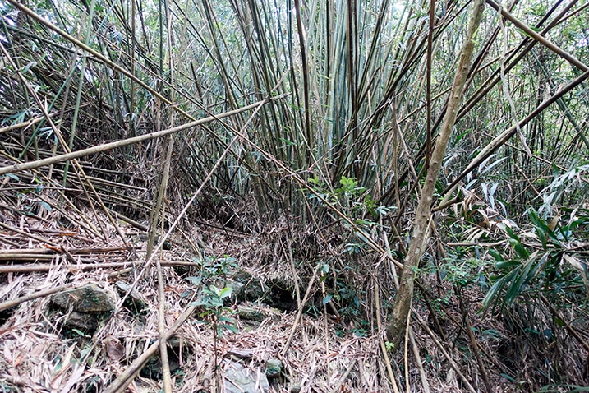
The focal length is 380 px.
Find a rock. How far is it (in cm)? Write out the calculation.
Location: (86, 299)
Endpoints: (51, 298), (116, 299)
Size in pixels = sqrt((116 - 51)^2 + (299 - 298)^2) = 65 px
True size ≈ 40.0 cm
Distance from the camera = focal length * true size / size in pixels = 380 * 40.0 / 65 = 233.8 cm
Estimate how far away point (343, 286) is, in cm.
329.0
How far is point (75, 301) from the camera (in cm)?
230.8
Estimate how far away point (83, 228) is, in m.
3.10
